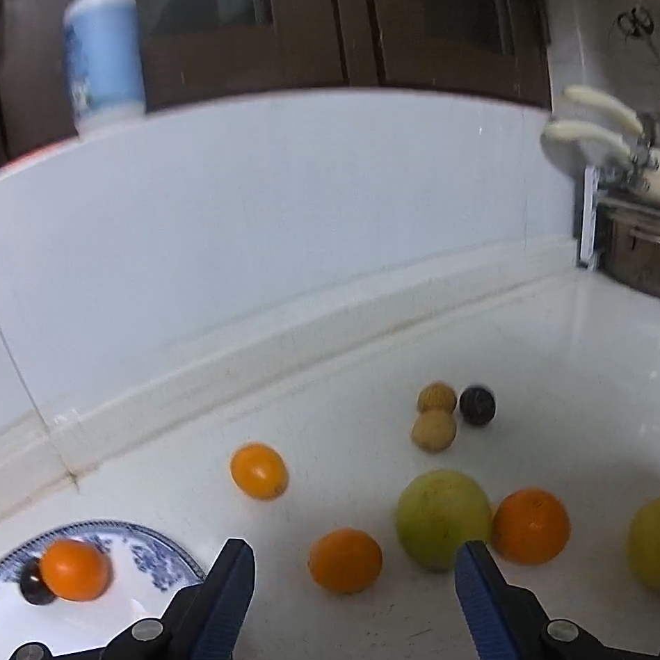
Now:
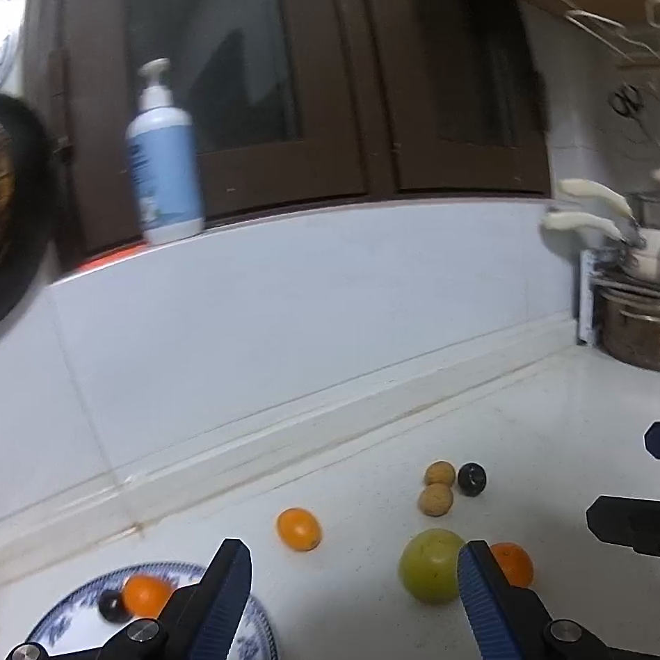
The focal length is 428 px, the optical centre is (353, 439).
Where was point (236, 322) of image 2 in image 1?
[182, 219]
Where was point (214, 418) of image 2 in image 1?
[157, 338]
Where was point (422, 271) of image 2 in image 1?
[409, 167]
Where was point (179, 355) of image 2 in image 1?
[112, 263]
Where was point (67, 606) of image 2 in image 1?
out of view
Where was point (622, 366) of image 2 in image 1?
[629, 292]
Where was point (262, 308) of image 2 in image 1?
[214, 202]
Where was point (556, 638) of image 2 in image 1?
on the gripper
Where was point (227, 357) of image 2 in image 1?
[171, 262]
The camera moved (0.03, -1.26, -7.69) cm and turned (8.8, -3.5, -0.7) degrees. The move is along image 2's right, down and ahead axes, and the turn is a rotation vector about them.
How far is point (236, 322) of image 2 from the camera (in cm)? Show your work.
Match in image 1: (182, 219)
Lens distortion: too large to triangulate
Estimated depth ~ 37.7 cm
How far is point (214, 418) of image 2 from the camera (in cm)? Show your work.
Match in image 1: (157, 338)
Lens distortion: too large to triangulate
Estimated depth ~ 40.2 cm
